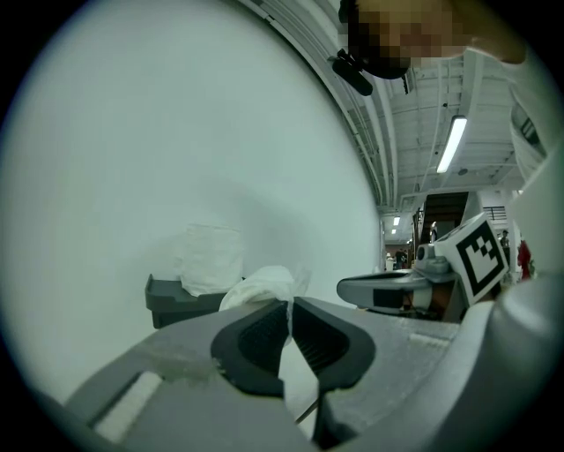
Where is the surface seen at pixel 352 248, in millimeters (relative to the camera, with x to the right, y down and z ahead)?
(525, 161, 946)

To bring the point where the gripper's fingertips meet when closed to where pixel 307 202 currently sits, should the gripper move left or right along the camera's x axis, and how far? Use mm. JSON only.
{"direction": "right", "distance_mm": 82}

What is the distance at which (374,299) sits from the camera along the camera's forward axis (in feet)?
0.379

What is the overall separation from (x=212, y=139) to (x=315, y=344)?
1.173 ft

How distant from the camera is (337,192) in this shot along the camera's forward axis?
0.767 meters

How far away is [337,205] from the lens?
0.749m

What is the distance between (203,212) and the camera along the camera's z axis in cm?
22.6

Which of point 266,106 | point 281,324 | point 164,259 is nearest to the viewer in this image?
point 281,324

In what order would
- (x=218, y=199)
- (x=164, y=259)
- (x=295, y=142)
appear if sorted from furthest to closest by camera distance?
(x=295, y=142) > (x=218, y=199) > (x=164, y=259)

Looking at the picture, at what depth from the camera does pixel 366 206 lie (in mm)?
1594

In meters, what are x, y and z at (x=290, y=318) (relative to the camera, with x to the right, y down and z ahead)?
(0.006, 0.077, 0.100)

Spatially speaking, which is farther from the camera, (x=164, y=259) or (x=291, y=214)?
(x=291, y=214)

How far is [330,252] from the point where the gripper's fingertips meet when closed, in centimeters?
57.7

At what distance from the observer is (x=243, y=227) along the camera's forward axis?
291 millimetres

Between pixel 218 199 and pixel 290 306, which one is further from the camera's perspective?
pixel 218 199

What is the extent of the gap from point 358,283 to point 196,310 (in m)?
0.193

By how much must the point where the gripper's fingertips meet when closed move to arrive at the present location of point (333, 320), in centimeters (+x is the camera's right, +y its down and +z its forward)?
(2.0, -0.2, -4.7)

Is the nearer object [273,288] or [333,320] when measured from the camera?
[333,320]

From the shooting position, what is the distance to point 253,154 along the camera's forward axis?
0.318m

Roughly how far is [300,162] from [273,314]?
1.658 ft

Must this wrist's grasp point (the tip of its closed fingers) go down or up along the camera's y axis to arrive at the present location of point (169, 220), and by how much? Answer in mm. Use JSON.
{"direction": "up", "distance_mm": 65}

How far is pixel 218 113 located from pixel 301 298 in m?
0.396

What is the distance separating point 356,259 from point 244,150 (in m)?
1.154

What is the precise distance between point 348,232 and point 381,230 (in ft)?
11.370

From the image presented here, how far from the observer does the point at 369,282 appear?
122 mm

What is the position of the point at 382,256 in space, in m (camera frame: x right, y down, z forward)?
(2.919, 0.851, 3.335)

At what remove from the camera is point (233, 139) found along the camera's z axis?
273 millimetres
